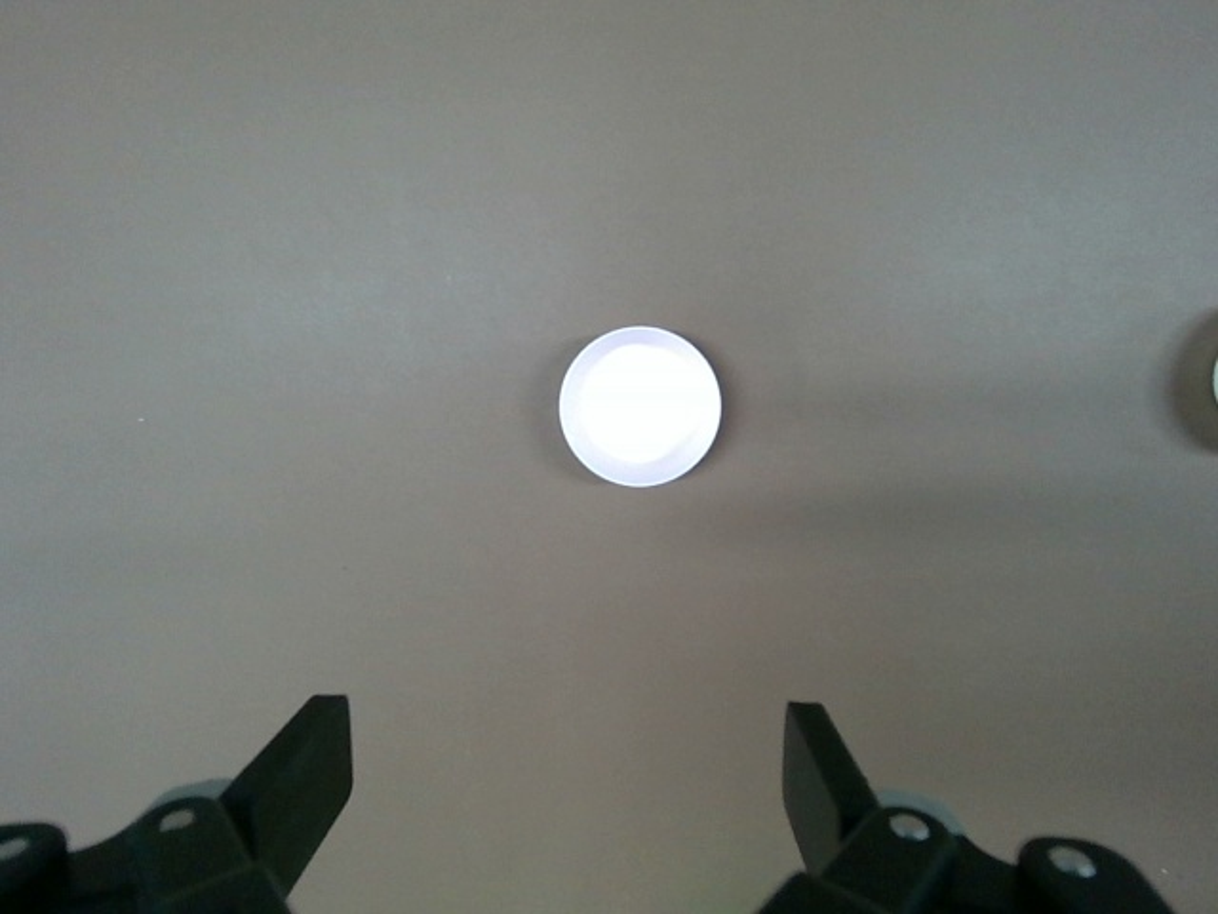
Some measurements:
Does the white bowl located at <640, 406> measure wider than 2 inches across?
Yes.
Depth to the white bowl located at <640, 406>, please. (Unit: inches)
Around 23.2 inches.
